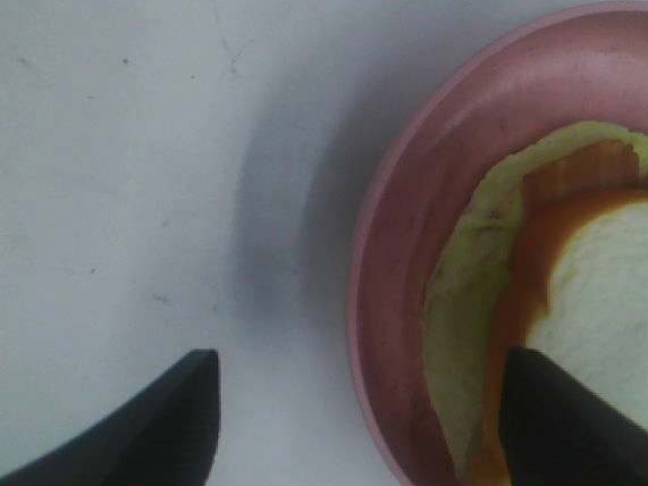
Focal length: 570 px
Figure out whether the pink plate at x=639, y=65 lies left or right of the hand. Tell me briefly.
From the hand's current position, the pink plate at x=639, y=65 is to the right.
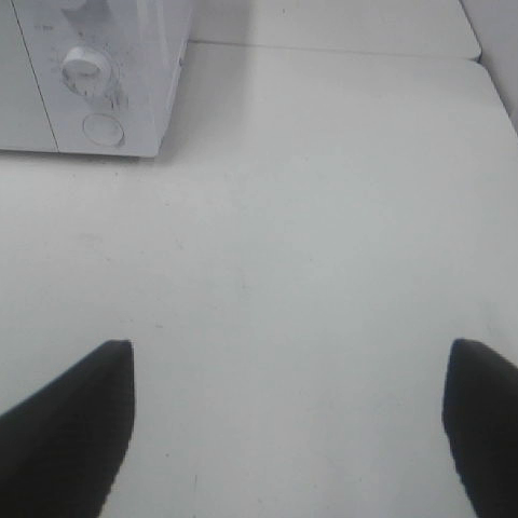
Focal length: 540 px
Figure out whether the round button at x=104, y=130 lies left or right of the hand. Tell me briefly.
From the hand's current position, the round button at x=104, y=130 is to the left.
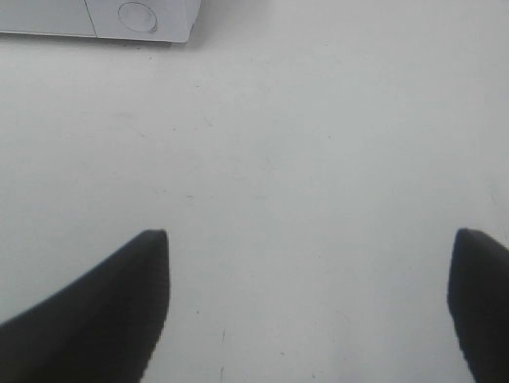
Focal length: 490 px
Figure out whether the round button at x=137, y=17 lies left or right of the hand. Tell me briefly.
From the hand's current position, the round button at x=137, y=17 is to the left.
